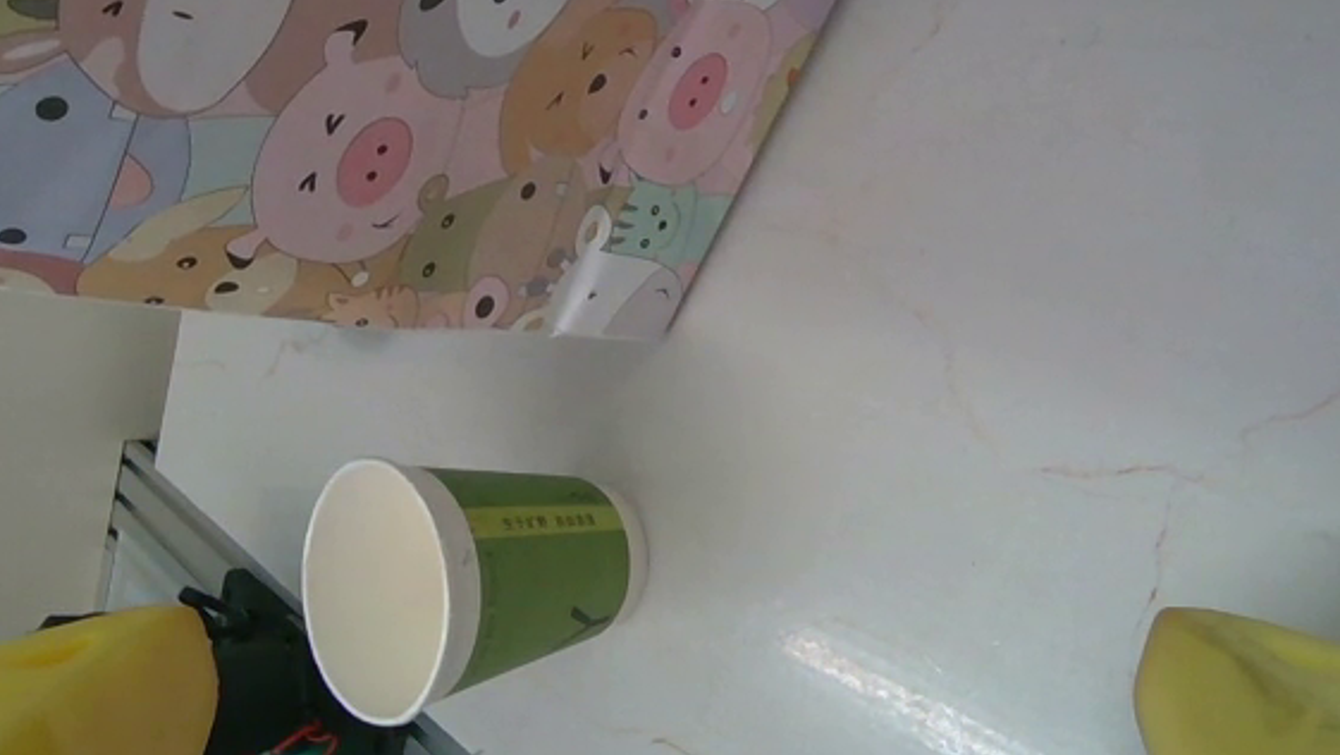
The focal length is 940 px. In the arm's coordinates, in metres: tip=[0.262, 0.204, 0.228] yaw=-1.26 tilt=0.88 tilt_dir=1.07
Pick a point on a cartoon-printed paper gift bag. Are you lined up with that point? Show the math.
Cartoon-printed paper gift bag: at (340, 34)
Where the gripper would land if lowered straight down: (1173, 521)
Gap right in the picture: about -0.128 m
Gap up in the picture: about 0.114 m
Picture right, in the arm's axes = (cos(yaw), sin(yaw)) = (cos(-1.26), sin(-1.26)) = (0.306, -0.952)
Picture up, in the arm's axes = (-sin(yaw), cos(yaw)) = (0.952, 0.306)
Move = gap right * picture right + gap up * picture up = -0.128 * (0.306, -0.952) + 0.114 * (0.952, 0.306) = (0.069, 0.157) m
Target = tip + move = (0.262, 0.204) + (0.069, 0.157) = (0.331, 0.361) m
Length of the move = sqrt(0.069^2 + 0.157^2) = 0.171 m
Lined up (within 0.02 m)? 0.171 >= 0.02, so no
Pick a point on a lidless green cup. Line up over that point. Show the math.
Lidless green cup: at (445, 581)
Where the gripper would land if lowered straight down: (1173, 521)
Gap right in the picture: about -0.182 m
Gap up in the picture: about -0.023 m
Picture right, in the arm's axes = (cos(yaw), sin(yaw)) = (cos(-1.26), sin(-1.26)) = (0.306, -0.952)
Picture up, in the arm's axes = (-sin(yaw), cos(yaw)) = (0.952, 0.306)
Move = gap right * picture right + gap up * picture up = -0.182 * (0.306, -0.952) + (-0.023) * (0.952, 0.306) = (-0.078, 0.166) m
Target = tip + move = (0.262, 0.204) + (-0.078, 0.166) = (0.184, 0.370) m
Length of the move = sqrt((-0.078)^2 + 0.166^2) = 0.183 m
Lined up before moving (within 0.02 m)? 0.183 >= 0.02, so no
